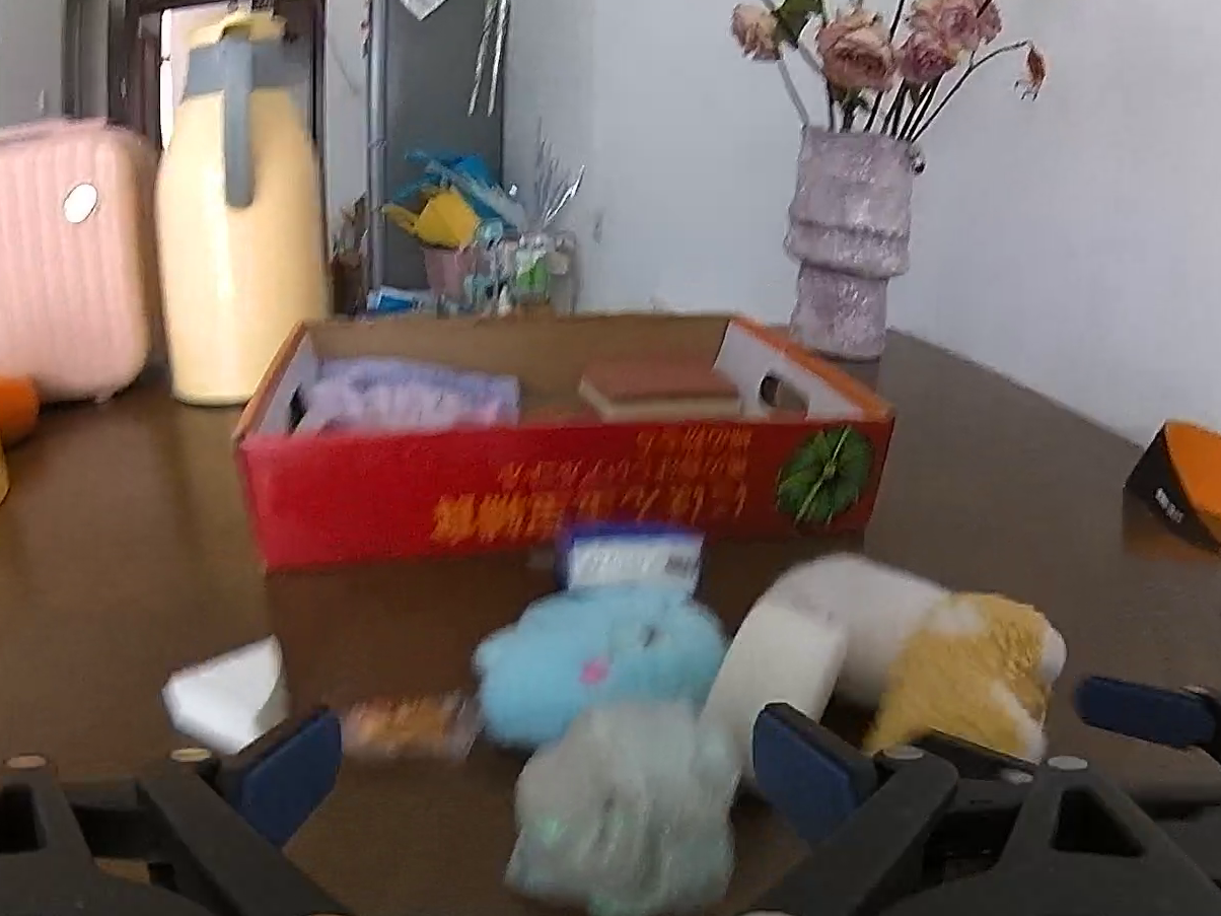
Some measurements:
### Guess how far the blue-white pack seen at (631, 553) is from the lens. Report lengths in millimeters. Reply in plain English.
The depth of the blue-white pack seen at (631, 553) is 288 millimeters.

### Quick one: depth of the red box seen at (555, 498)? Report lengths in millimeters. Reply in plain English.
The red box seen at (555, 498) lies at roughly 356 millimeters from the camera.

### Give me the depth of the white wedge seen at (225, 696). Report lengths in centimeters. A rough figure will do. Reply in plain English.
In camera coordinates, the white wedge seen at (225, 696) has a depth of 24 centimeters.

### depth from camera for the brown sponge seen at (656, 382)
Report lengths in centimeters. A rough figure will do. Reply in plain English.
In camera coordinates, the brown sponge seen at (656, 382) has a depth of 52 centimeters.

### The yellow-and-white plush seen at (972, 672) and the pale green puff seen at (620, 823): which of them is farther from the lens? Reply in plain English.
Of the two, the yellow-and-white plush seen at (972, 672) and the pale green puff seen at (620, 823), the farther is the yellow-and-white plush.

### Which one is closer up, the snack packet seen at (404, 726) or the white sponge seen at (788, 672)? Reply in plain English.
From the camera's viewpoint, the closer of the snack packet seen at (404, 726) and the white sponge seen at (788, 672) is the white sponge.

